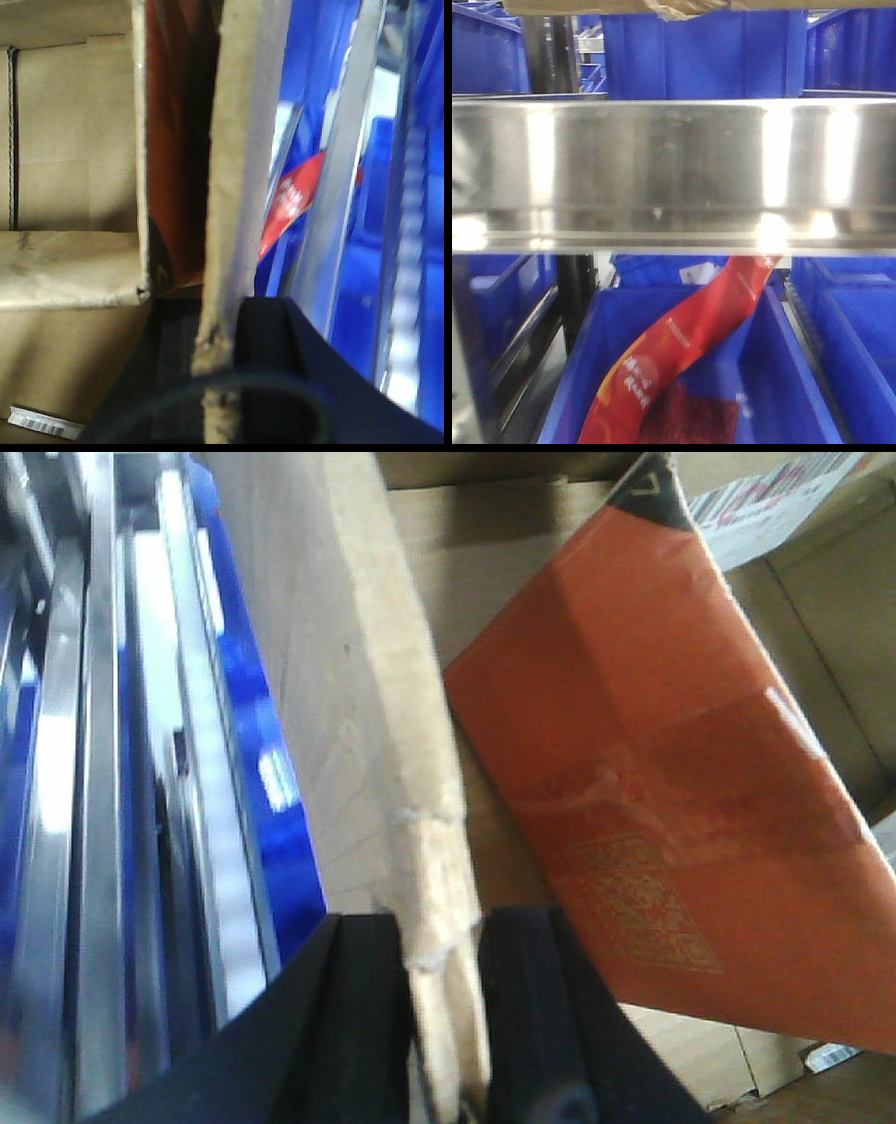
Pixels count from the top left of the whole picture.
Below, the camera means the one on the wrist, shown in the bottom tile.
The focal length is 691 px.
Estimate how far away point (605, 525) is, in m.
0.17
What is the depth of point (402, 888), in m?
0.09
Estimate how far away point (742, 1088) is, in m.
0.30
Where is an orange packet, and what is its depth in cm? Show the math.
Pixel: (659, 761)
Endpoints: (548, 564), (809, 1038)
Span in the image = sqrt((809 - 548)^2 + (1038 - 564)^2) = 541 px
Physical span ≈ 15.1 cm
Distance from the camera = focal length * physical span / span in the image = 691 * 15.1 / 541 = 19.3 cm
